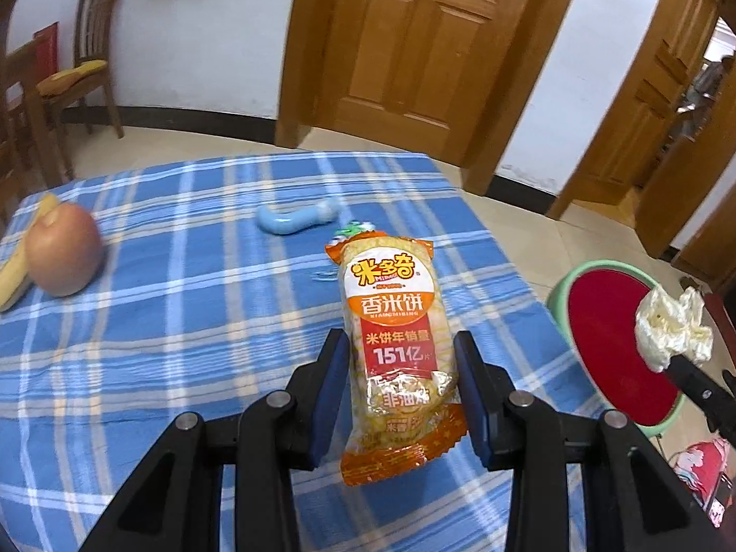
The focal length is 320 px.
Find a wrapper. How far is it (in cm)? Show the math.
Pixel: (395, 329)
Edge pixels: (350, 356), (453, 349)
Size in the image = sqrt((453 - 350)^2 + (356 - 349)^2) = 103 px
Physical size: about 3.6 cm
Distance from the camera = focal length * physical size / size in the image = 320 * 3.6 / 103 = 11.2 cm
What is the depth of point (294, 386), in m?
0.08
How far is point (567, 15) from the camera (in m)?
0.82
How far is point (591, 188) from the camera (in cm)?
171.0
